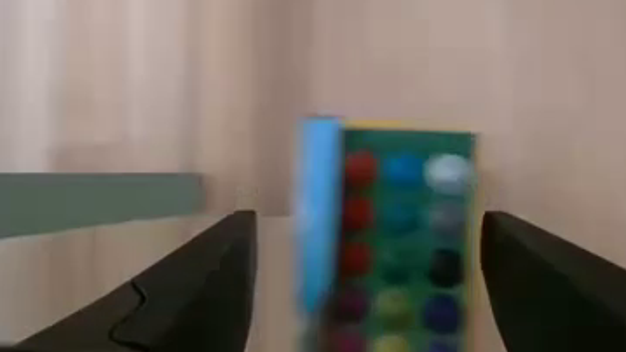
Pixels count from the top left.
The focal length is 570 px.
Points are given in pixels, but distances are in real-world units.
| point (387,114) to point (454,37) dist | 35 mm. |
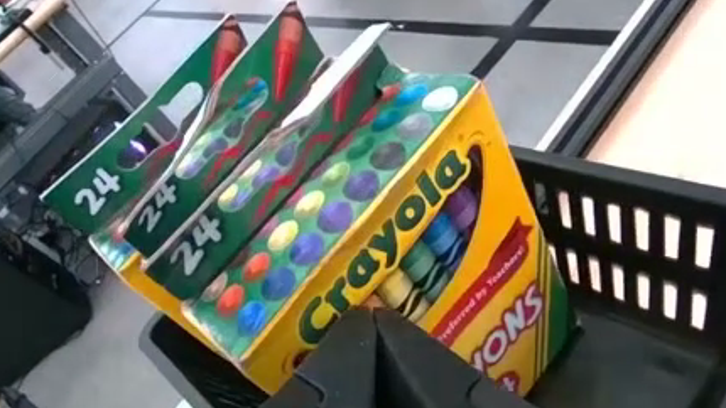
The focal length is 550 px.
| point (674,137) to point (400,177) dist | 353 mm. |
